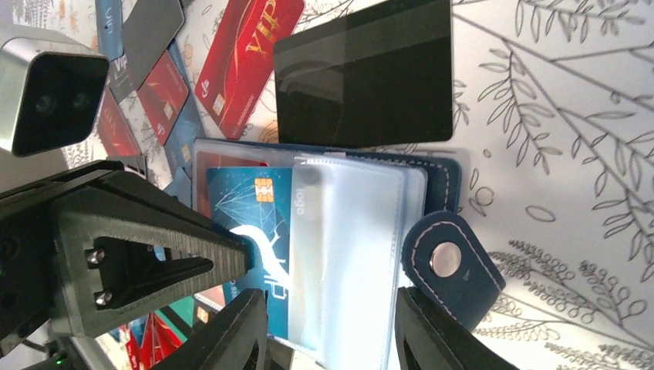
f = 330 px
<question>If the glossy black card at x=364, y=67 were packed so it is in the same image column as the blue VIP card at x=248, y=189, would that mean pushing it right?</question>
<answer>no</answer>
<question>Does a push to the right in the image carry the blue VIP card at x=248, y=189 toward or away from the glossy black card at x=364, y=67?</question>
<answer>toward</answer>
